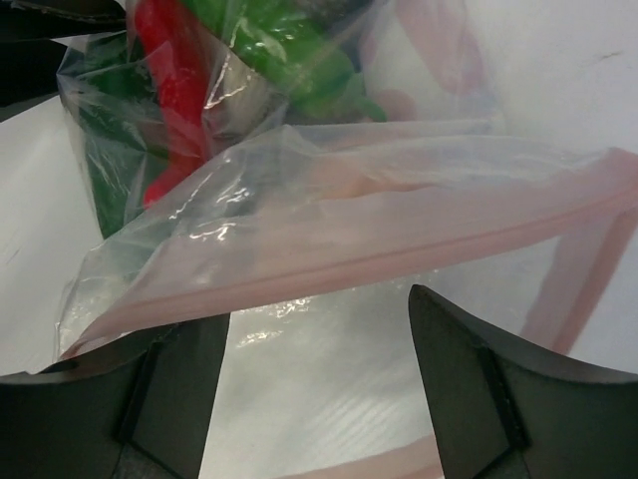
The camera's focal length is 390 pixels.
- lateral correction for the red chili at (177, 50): Left
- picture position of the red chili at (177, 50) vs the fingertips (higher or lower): Higher
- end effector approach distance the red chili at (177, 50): 5 in
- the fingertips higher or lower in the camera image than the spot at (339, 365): Higher
